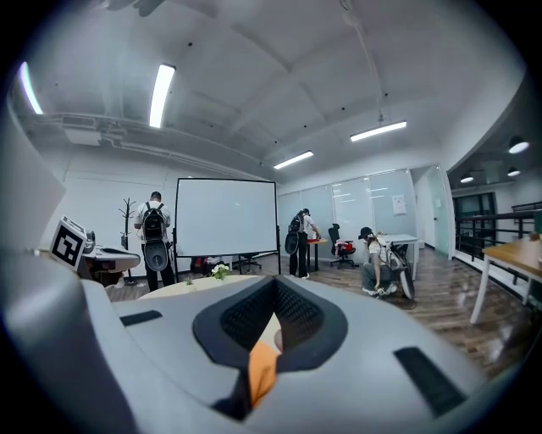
Operator: Could you check which is nearer to the camera, the spot at 231,151 or the spot at 229,197?
Robot: the spot at 229,197
Operator: What's the distance to the spot at 342,259 from the camera position in feet? Round it.
Robot: I'd say 10 ft.
Operator: Camera distance of the spot at 237,114 in feet? Round it.
Robot: Approximately 8 ft.
Operator: Is the spot at 187,199 less than 6 ft out from the lens? Write 1 for yes and 0 for no.
Robot: 1
Operator: Estimate the real-world distance between the spot at 231,151 and the spot at 342,259. Give it in feet. Round it.
Robot: Around 15 ft, point to point.
Operator: Check whether the distance from the camera to the spot at 171,181 is below 20 ft. Write 1 for yes and 0 for no.
Robot: 1
Operator: Estimate how far from the lens the spot at 354,267 is. Give it in feet. Round it.
Robot: Approximately 9 ft.
